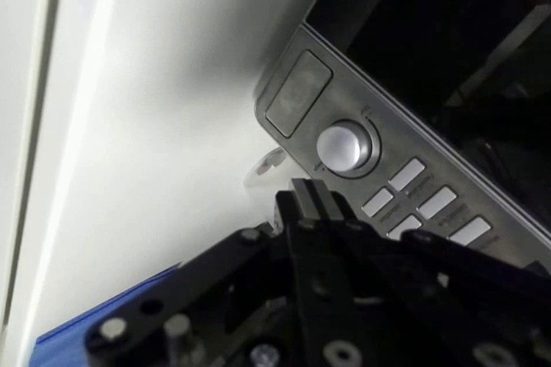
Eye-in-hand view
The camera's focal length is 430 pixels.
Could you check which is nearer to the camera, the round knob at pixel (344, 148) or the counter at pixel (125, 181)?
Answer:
Pretty sure it's the round knob.
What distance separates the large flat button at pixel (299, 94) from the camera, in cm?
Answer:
The large flat button at pixel (299, 94) sits about 28.9 cm away.
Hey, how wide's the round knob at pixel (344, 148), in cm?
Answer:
That'd be about 3.4 cm.
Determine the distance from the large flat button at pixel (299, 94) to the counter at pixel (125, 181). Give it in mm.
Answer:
approx 143 mm
